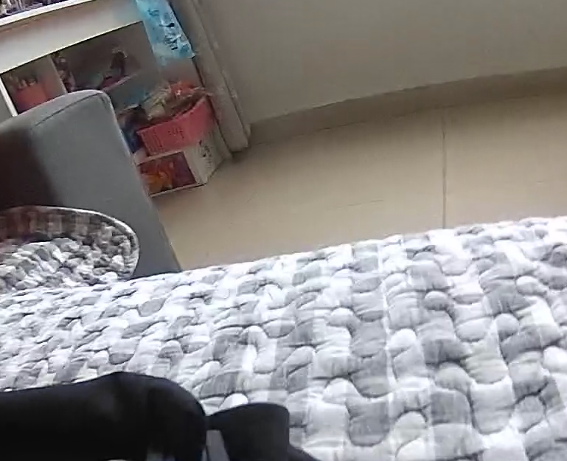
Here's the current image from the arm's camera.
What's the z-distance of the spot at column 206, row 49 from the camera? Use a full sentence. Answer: From the viewpoint of this photo, the spot at column 206, row 49 is 1.968 m away.
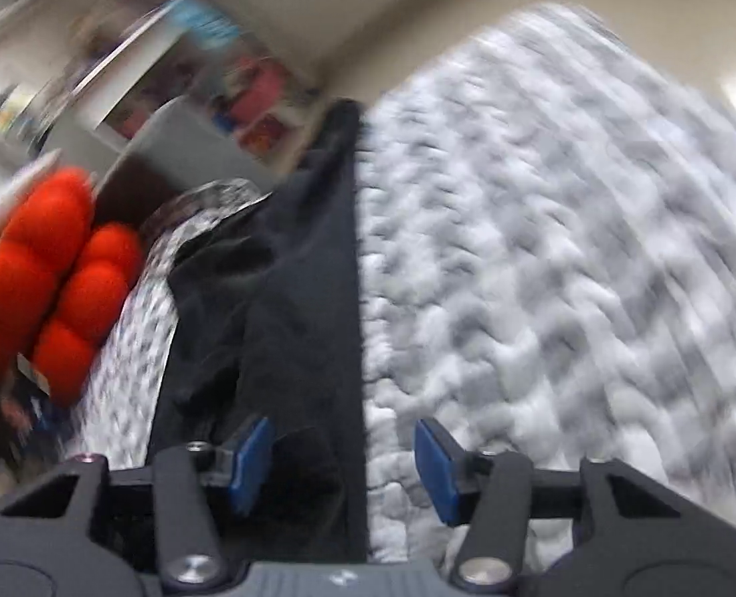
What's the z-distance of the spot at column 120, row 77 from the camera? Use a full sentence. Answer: From the viewpoint of this photo, the spot at column 120, row 77 is 1.279 m away.
